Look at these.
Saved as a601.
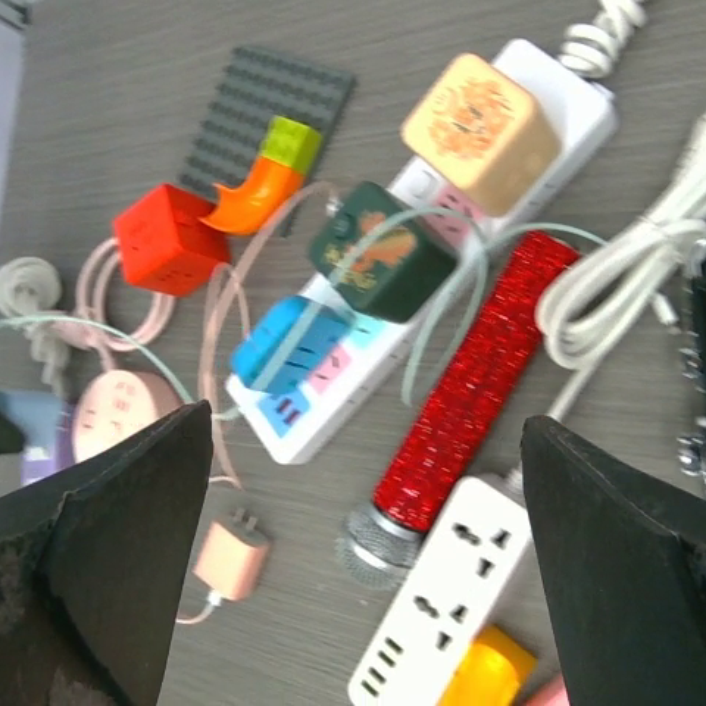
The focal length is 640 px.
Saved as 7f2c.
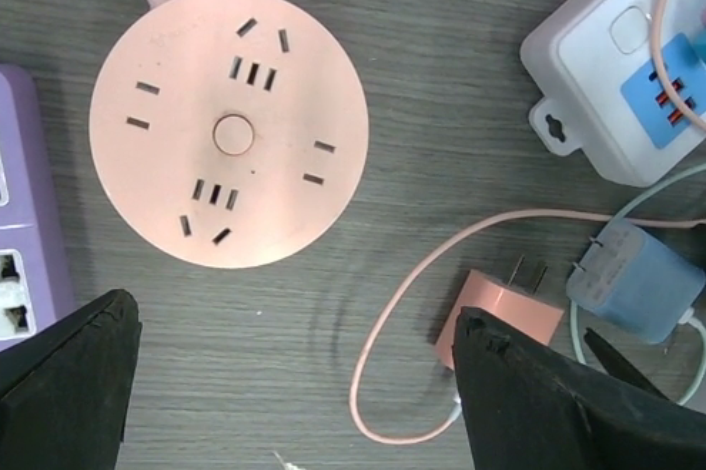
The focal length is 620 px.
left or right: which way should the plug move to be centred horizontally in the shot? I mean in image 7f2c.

left

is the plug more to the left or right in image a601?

left

